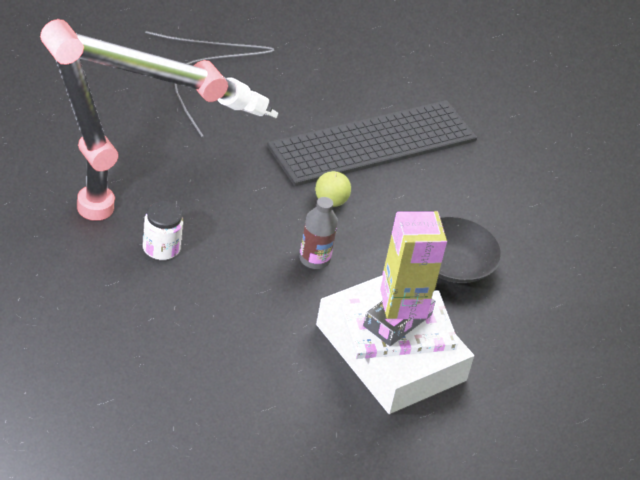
<question>Estimate how far from the lens the bottle is. (Unit: meters) Roughly is fine.</question>
<answer>3.0 m</answer>
<question>Is the breadth of the jar smaller than 0.03 m?</question>
<answer>no</answer>
<question>Would the bottle go between two walls 0.03 m apart?</question>
<answer>no</answer>
<question>Tell me the distance from the camera to the bowl. (Unit: meters) Roughly is fine.</question>
<answer>3.2 m</answer>
